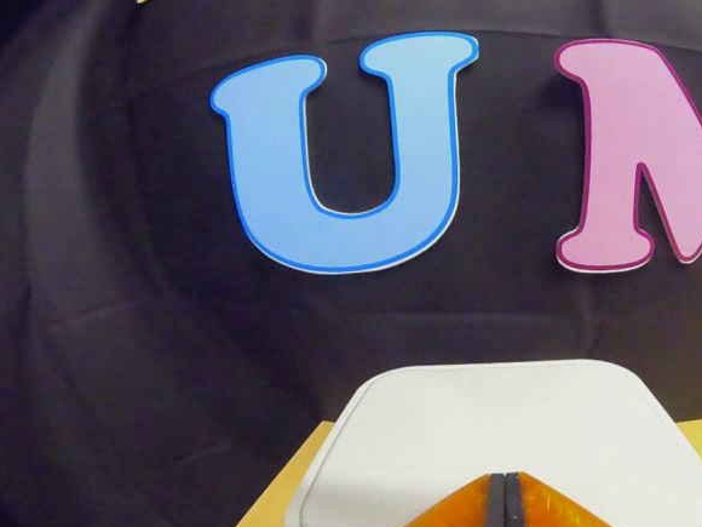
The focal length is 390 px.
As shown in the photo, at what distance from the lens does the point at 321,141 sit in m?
0.448

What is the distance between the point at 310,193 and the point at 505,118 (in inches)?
9.58

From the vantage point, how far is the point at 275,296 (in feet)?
1.803

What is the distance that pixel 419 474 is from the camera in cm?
17.7

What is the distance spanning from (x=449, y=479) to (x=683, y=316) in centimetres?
42.8

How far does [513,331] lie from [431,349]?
115mm

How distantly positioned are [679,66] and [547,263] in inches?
12.93

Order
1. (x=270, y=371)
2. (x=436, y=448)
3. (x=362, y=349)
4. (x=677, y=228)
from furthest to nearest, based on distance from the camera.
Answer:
(x=270, y=371), (x=362, y=349), (x=677, y=228), (x=436, y=448)

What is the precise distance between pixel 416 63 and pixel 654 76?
269mm

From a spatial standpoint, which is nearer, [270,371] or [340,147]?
[340,147]

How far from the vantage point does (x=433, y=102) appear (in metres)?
0.387

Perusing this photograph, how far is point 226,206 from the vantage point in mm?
522

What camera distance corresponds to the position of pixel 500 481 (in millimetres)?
123

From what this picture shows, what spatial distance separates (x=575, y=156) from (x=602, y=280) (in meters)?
0.175

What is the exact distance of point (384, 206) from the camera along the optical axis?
0.440m

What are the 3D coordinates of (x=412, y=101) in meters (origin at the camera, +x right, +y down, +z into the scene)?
(0.052, -0.203, 0.394)

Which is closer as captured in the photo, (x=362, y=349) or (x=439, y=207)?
(x=439, y=207)

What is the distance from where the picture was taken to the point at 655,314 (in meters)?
0.375

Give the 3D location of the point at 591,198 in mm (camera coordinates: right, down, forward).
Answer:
(258, -89, 362)

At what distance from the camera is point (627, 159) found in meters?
0.330

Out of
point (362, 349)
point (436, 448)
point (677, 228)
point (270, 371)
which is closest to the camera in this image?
point (436, 448)

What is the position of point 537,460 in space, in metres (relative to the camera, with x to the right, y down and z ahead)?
(0.090, 0.120, 0.162)

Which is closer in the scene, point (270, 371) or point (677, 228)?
point (677, 228)
